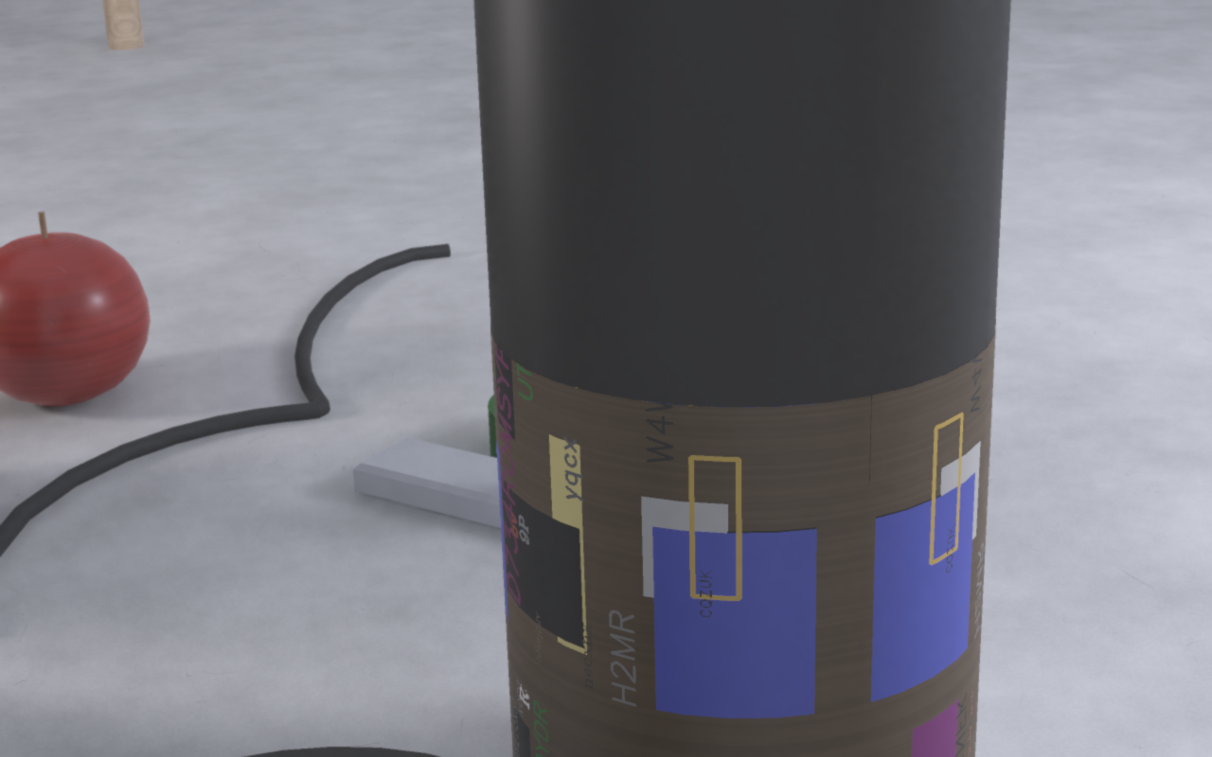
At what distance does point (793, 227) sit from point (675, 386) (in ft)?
0.102

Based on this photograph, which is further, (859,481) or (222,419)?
(222,419)

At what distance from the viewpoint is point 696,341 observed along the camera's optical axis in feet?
0.932

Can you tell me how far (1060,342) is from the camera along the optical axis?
2.516ft

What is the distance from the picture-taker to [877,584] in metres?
0.302

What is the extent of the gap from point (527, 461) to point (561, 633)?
0.030 meters

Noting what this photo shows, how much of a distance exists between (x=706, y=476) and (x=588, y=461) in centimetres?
2.0

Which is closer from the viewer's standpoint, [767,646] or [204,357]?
[767,646]

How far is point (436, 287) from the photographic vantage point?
860mm

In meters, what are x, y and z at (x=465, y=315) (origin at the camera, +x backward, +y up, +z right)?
(-0.821, 0.028, -0.062)

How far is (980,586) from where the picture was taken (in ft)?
1.080

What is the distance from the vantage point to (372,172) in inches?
42.00

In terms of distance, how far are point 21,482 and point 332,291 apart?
21.0 centimetres

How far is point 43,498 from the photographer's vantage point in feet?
2.078

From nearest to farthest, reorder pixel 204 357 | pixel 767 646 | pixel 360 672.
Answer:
pixel 767 646
pixel 360 672
pixel 204 357

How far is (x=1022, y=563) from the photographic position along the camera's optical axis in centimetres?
57.8

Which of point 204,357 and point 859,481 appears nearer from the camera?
point 859,481

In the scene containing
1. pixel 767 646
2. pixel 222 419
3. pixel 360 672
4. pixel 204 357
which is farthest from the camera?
pixel 204 357

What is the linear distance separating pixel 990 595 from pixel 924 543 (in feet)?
0.865

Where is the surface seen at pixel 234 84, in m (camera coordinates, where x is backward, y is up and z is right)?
(-1.316, 0.208, -0.263)

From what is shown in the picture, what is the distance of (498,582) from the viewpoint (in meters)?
0.576

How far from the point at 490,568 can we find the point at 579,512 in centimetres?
28.5

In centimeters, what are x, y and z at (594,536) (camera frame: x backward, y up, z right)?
(-30.4, -2.6, -0.2)
